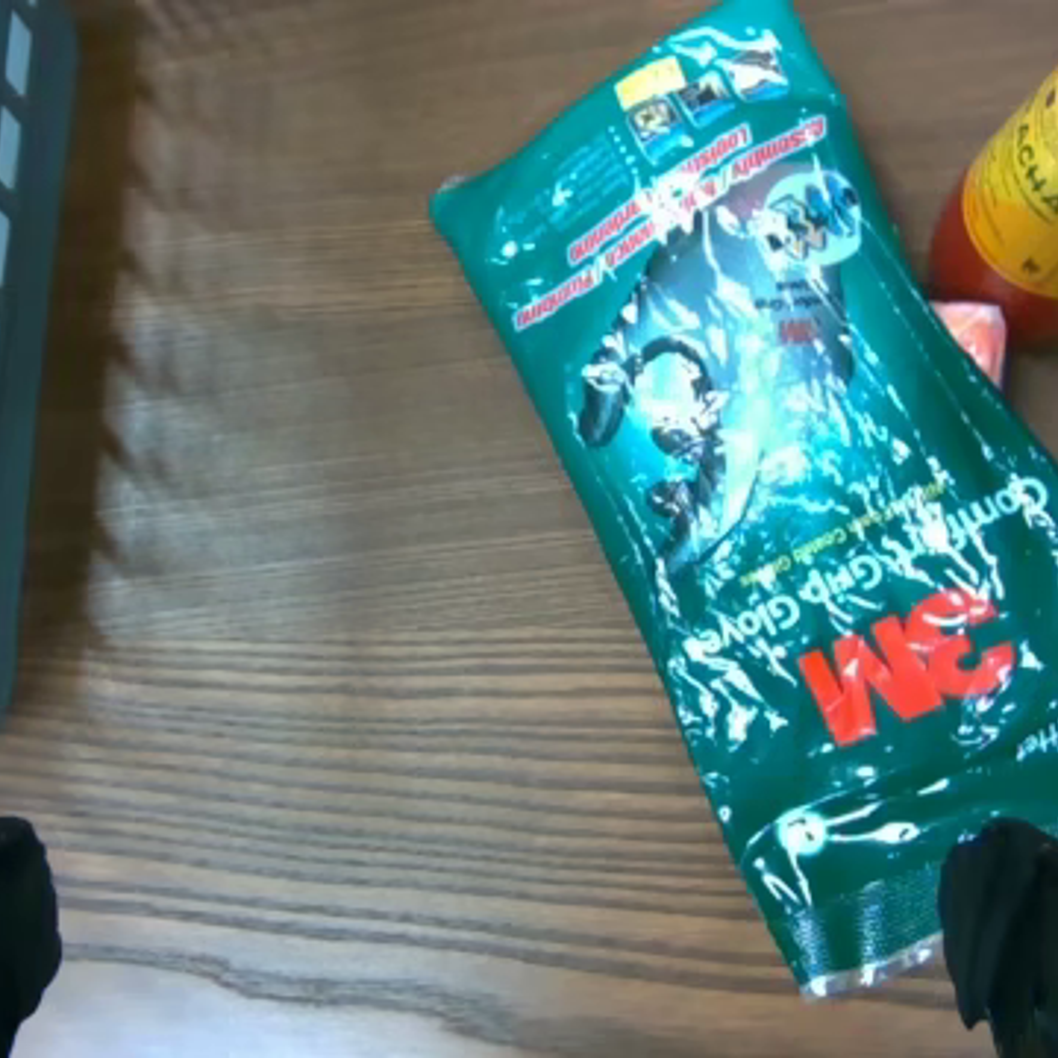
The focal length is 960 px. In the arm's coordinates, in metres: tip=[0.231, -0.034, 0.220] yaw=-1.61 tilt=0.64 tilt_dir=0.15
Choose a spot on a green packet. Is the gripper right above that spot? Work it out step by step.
Green packet: pixel (933, 674)
Going straight down, the gripper lands at: (606, 750)
Error right in the picture ≈ 0.095 m
Error up in the picture ≈ 0.025 m
Picture right, in the arm's axes = (cos(yaw), sin(yaw)) = (cos(-1.61), sin(-1.61)) = (-0.039, -0.999)
Picture up, in the arm's axes = (-sin(yaw), cos(yaw)) = (0.999, -0.039)
Move = error right × picture right + error up × picture up = 0.095 × (-0.039, -0.999) + 0.025 × (0.999, -0.039) = (0.021, -0.096) m
Target = tip + move = (0.231, -0.034) + (0.021, -0.096) = (0.252, -0.130) m
Distance to move = √(0.021² + (-0.096)²) = 0.098 m
Lined up (within 0.02 m)? 0.098 ≥ 0.02, so no
